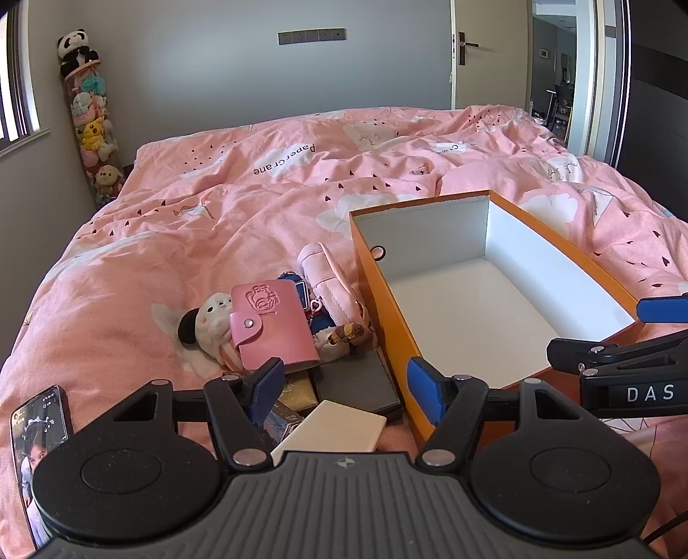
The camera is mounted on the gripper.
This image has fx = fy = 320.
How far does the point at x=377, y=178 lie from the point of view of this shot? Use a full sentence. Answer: The camera is separated from the point at x=377, y=178 by 66.8 cm.
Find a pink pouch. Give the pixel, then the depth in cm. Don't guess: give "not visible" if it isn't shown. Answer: x=323, y=275, 34.7 cm
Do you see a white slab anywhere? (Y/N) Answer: Y
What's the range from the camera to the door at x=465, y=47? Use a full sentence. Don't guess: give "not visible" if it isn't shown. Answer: The camera depth at the door at x=465, y=47 is 161.7 cm.
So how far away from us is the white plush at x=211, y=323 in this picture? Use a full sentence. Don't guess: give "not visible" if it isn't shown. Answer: From the viewpoint of this photo, the white plush at x=211, y=323 is 31.7 cm away.
